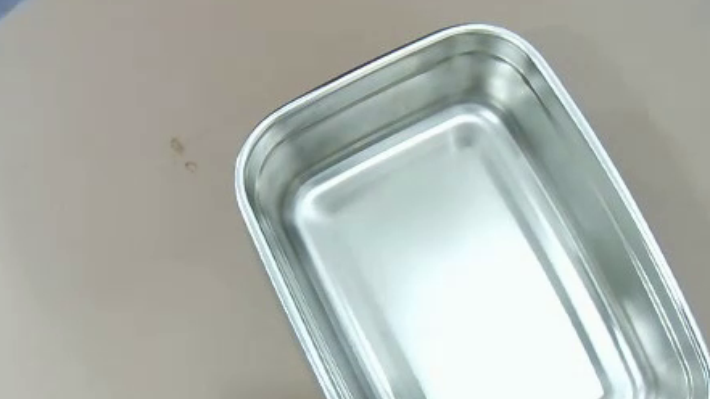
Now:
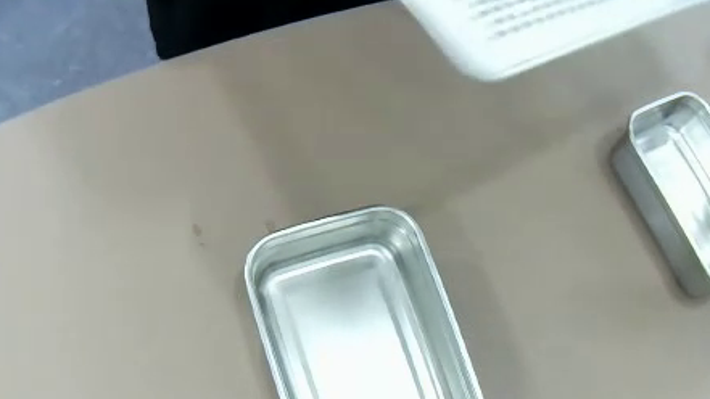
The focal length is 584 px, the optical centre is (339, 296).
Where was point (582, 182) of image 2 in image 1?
out of view
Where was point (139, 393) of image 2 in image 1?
out of view
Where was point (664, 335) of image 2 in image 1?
out of view
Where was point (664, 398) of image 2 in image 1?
out of view
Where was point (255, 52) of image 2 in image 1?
out of view
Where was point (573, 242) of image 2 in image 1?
out of view
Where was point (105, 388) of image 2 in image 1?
out of view
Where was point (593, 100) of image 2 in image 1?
out of view
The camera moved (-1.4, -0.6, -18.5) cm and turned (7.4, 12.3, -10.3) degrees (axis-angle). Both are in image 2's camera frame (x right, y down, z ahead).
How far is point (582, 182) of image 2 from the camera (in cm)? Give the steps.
Same point in image 1: out of view, so can't triangulate
Estimated depth ≈ 49.5 cm
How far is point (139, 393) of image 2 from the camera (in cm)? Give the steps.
Same point in image 1: out of view, so can't triangulate
Estimated depth ≈ 41.2 cm
